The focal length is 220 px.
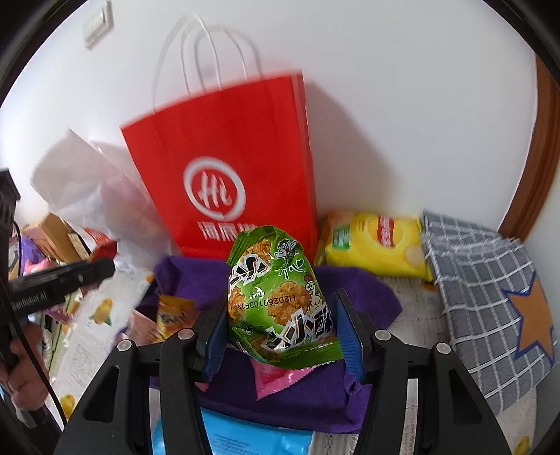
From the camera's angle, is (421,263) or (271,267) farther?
(421,263)

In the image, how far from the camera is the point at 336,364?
20.9 centimetres

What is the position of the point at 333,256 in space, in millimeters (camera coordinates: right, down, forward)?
(68, 25, 295)

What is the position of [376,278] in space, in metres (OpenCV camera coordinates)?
(0.121, 0.052, 0.264)

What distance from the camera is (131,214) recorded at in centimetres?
29.3

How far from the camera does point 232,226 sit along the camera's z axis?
10.89 inches

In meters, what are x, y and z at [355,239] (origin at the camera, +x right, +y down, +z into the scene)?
(0.102, 0.002, 0.302)

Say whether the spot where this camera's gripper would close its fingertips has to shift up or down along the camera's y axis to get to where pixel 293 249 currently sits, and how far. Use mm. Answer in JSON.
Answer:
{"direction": "up", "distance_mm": 31}

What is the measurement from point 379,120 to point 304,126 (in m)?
0.138

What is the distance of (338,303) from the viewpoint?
105 millimetres

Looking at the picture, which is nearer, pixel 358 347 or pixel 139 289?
pixel 358 347

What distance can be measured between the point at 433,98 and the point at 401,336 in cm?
32.5

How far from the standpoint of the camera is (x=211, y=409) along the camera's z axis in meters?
0.157

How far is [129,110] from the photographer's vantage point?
0.256 m

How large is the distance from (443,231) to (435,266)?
109 mm

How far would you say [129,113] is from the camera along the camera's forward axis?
26.0cm

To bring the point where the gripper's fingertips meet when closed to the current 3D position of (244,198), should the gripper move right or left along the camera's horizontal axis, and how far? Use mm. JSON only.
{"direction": "left", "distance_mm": 47}

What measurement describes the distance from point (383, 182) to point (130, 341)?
1.173 ft

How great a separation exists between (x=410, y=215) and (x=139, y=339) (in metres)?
0.482

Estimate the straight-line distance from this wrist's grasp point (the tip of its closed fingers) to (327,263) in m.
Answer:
0.179

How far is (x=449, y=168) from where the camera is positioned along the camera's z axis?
0.873ft

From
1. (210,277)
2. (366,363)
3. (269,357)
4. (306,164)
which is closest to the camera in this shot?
(366,363)

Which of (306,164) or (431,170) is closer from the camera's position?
(306,164)

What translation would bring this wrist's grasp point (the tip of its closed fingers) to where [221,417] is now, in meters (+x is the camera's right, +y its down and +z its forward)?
(-0.060, 0.130, 0.014)

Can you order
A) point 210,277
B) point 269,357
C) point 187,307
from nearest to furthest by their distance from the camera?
point 269,357
point 187,307
point 210,277

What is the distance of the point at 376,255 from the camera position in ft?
0.944

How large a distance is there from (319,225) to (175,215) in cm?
23.2
